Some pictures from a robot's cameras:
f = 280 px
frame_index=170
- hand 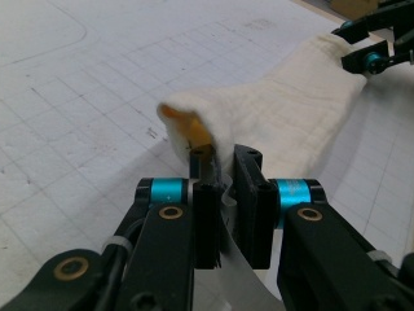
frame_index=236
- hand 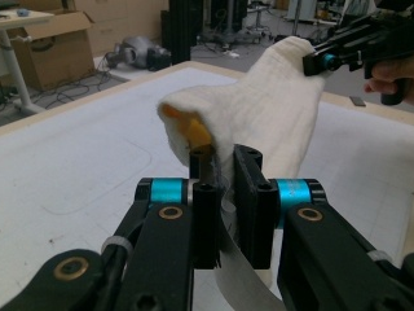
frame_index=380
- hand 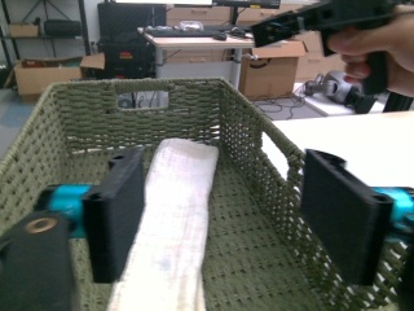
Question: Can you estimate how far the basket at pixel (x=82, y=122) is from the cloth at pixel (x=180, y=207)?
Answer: around 220 mm

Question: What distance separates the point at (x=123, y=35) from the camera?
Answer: around 2786 mm

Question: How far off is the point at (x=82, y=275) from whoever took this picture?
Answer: around 263 mm

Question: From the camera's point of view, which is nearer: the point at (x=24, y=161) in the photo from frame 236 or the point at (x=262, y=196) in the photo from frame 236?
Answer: the point at (x=262, y=196) in the photo from frame 236

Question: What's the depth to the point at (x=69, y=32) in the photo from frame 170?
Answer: around 233 mm

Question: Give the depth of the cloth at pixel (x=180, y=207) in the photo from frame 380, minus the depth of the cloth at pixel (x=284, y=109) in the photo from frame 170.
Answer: 111 mm

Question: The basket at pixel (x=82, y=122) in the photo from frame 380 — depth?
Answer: around 424 mm

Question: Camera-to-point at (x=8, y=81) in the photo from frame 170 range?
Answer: around 179 mm

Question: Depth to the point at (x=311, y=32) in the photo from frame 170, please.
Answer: around 368 mm

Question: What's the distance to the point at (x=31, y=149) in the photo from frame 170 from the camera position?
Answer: around 149 mm

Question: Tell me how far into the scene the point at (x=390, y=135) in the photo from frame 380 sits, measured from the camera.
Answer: around 595 mm

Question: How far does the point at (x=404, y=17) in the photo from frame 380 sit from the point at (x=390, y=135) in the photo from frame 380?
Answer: around 417 mm

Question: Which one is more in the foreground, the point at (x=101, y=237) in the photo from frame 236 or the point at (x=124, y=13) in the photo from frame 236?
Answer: the point at (x=101, y=237) in the photo from frame 236

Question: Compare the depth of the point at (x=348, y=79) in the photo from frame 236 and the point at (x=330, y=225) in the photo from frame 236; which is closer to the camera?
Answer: the point at (x=330, y=225) in the photo from frame 236

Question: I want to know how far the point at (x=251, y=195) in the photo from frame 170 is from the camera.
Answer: around 84 mm

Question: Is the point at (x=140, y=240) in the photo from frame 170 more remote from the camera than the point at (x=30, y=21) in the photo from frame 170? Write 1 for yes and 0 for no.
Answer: 0

